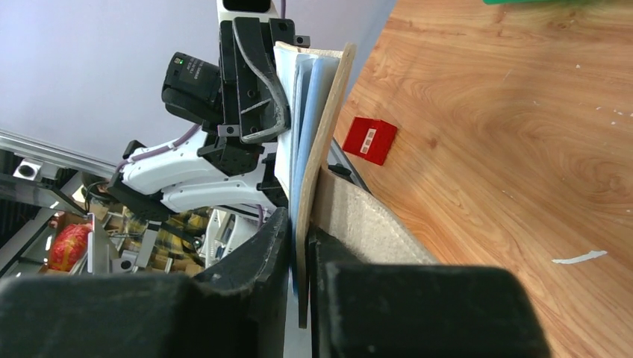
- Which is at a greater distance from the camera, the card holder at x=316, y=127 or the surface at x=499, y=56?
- The surface at x=499, y=56 sits farther back.
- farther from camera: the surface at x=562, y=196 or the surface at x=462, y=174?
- The surface at x=462, y=174.
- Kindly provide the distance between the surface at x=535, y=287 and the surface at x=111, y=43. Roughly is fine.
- About 786 mm apart.
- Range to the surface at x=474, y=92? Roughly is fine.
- 367 mm.
